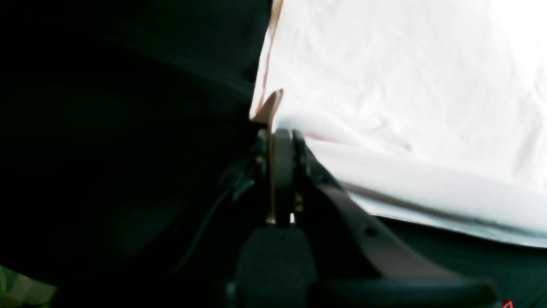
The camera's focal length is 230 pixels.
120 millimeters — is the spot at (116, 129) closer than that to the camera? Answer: no
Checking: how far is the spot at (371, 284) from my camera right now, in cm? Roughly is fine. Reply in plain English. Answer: From where the picture was taken, the spot at (371, 284) is about 4 centimeters away.
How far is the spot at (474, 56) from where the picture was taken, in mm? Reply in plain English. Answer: In camera coordinates, the spot at (474, 56) has a depth of 249 millimeters.
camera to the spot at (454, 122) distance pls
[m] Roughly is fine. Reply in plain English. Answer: From the viewpoint of this photo, the spot at (454, 122) is 0.23 meters away.
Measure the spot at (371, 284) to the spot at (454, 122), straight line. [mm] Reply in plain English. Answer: The spot at (454, 122) lies at a distance from the spot at (371, 284) of about 257 millimeters.
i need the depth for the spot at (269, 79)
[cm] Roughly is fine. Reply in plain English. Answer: The spot at (269, 79) is at a depth of 20 centimeters.
